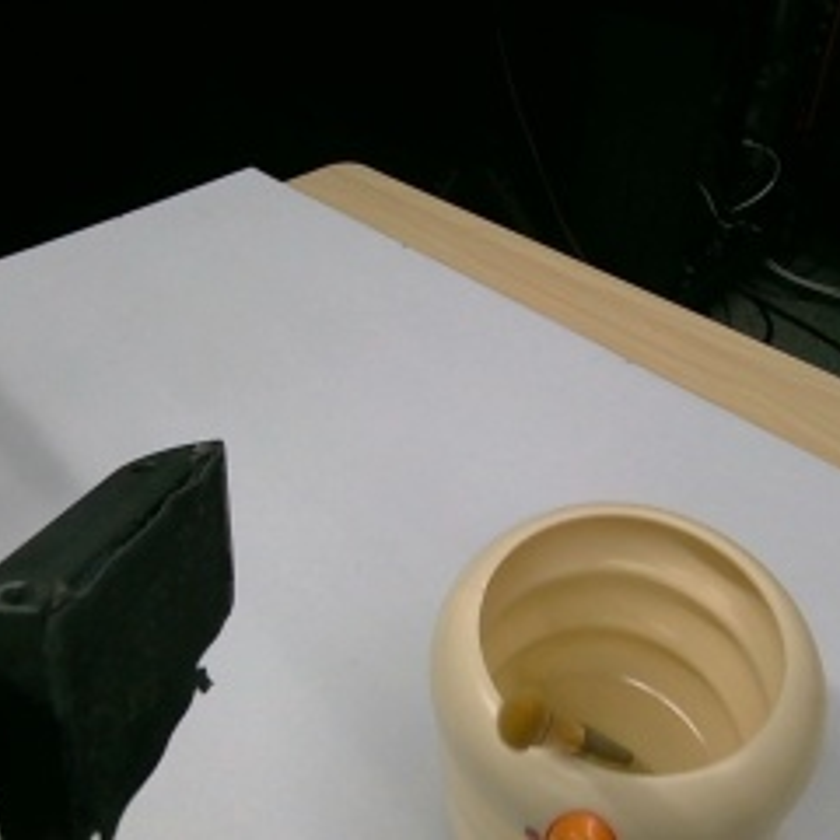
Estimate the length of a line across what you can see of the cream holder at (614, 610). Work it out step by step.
Real size ≈ 9.7 cm
Edge pixels: (432, 672), (820, 672)
Size in the image = 820 − 432 = 388 px
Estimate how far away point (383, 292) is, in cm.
50.2
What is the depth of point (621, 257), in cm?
153.2
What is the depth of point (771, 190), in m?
1.595
